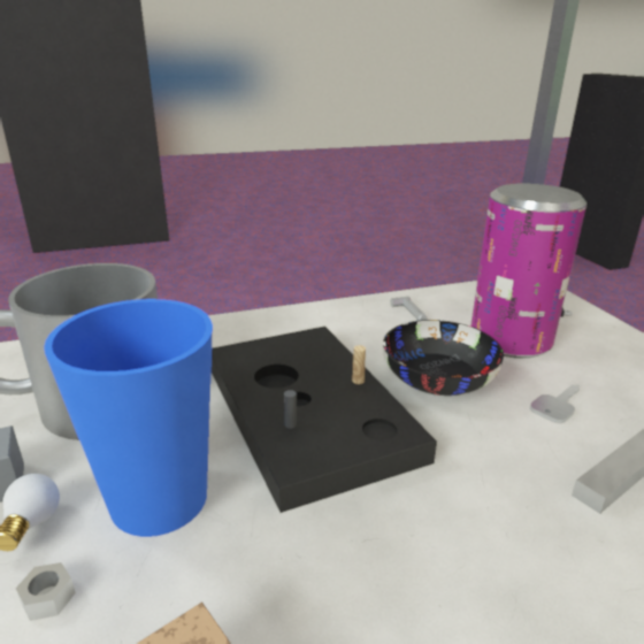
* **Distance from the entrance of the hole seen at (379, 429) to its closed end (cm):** 0.3
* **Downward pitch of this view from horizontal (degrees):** 27
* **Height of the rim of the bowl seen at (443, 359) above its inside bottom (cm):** 2.2
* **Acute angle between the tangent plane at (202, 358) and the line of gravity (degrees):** 6
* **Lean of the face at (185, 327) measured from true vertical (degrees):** 6
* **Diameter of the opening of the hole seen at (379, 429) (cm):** 2.1
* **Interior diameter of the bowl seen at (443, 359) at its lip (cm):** 7.9
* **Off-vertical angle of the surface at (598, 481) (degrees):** 90
